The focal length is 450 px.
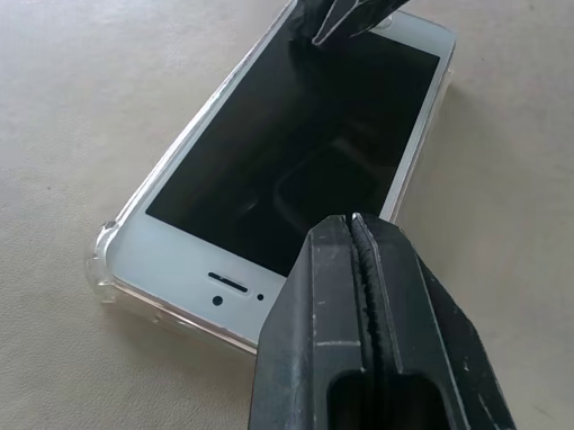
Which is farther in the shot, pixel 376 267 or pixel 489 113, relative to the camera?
pixel 489 113

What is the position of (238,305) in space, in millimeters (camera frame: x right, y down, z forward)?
(-11, 21, 104)

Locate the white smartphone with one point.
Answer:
(285, 146)

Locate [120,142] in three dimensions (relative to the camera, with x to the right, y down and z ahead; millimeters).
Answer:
(-51, -23, 139)

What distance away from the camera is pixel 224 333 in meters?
0.10

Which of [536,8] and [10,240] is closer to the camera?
[10,240]

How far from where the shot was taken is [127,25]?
0.17m

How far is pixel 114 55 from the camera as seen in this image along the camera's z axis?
16.0cm

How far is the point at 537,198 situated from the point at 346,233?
0.10m

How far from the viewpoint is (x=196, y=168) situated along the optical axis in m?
0.12

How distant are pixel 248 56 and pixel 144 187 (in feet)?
0.19

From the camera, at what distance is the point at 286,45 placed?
14.5 cm

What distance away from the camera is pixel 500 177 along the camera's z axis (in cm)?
15.1

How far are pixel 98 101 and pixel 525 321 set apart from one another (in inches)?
5.83

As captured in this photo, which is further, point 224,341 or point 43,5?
point 43,5

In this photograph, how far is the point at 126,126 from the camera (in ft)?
0.47

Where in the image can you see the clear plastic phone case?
(102, 267)

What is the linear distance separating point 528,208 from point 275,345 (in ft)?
0.39

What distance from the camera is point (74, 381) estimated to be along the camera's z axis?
104 millimetres
